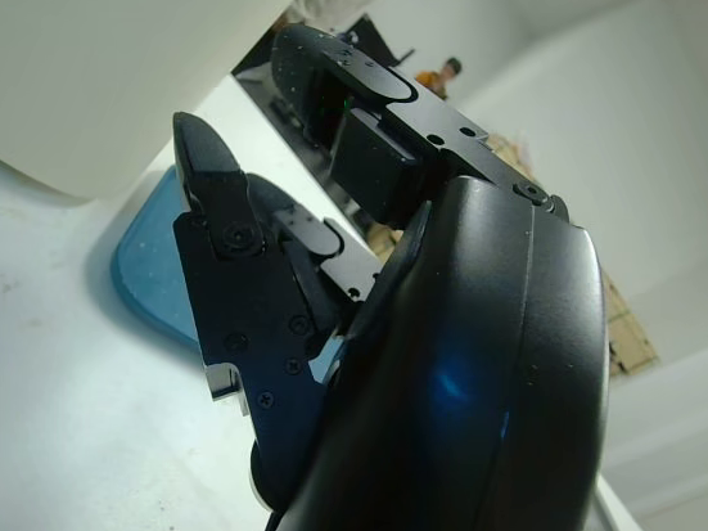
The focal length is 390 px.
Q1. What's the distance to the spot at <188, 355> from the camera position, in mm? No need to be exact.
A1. Close to 216 millimetres.

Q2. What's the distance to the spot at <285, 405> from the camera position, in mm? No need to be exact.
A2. Close to 69 millimetres.

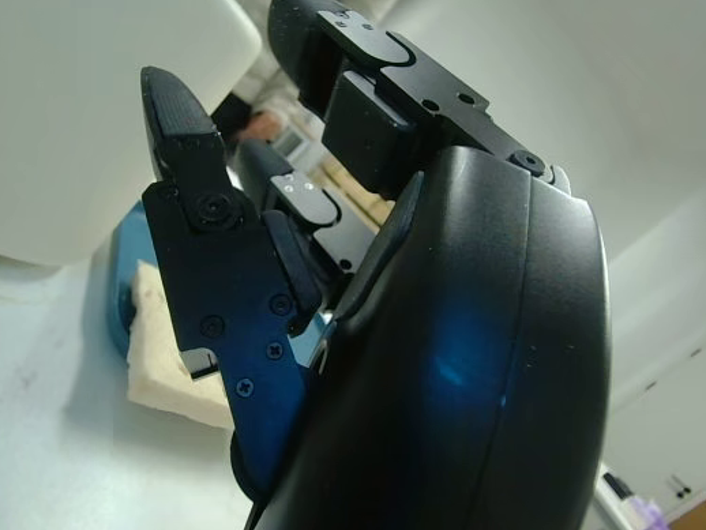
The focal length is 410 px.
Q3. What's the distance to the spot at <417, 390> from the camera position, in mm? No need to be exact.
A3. Close to 52 millimetres.

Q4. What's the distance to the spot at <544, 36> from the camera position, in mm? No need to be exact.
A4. Close to 3319 millimetres.

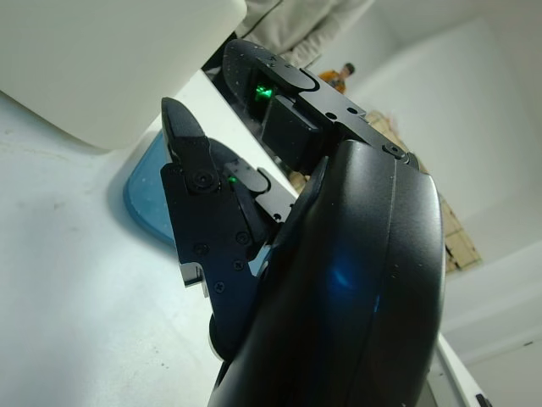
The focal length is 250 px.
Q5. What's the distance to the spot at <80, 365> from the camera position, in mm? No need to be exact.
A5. Close to 133 millimetres.

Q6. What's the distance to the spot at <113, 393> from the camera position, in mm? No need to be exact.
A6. Close to 138 millimetres.

